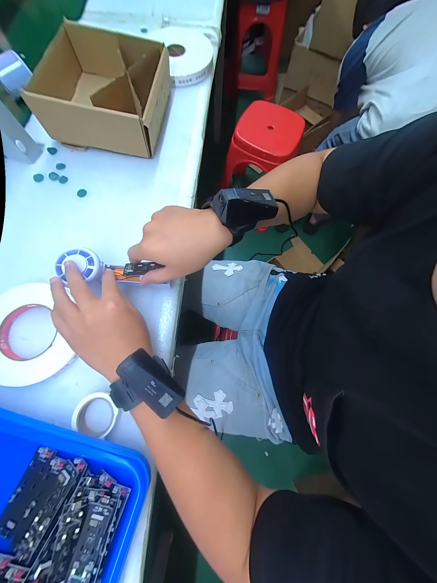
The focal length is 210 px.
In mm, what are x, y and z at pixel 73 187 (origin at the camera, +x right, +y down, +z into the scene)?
(-262, -187, 374)

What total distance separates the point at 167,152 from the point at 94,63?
233mm

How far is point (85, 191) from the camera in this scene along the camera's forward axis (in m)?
0.374

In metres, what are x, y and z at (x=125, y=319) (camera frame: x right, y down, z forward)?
(-0.107, 0.032, 0.240)

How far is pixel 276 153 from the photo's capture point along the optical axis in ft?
2.758

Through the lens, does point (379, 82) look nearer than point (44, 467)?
No

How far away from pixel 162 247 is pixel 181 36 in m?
0.597

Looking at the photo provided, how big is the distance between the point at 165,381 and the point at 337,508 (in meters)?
0.193

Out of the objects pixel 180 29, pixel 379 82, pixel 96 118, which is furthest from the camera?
pixel 379 82

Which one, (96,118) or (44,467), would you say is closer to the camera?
(44,467)

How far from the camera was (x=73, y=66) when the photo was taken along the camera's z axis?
408 millimetres

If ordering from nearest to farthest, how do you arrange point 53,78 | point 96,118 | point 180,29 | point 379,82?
point 96,118
point 53,78
point 180,29
point 379,82

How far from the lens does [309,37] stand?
1170 millimetres

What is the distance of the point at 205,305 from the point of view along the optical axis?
0.547 metres

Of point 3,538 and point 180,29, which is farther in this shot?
point 180,29

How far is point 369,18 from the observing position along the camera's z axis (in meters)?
0.840

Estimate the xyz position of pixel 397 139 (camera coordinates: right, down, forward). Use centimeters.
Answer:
(19.0, -16.2, 22.1)

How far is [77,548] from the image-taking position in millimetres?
214

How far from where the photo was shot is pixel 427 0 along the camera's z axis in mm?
534

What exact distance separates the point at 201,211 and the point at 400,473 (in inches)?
11.51

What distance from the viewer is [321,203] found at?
32.9 cm

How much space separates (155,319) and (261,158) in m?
0.830

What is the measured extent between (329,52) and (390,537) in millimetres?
1653
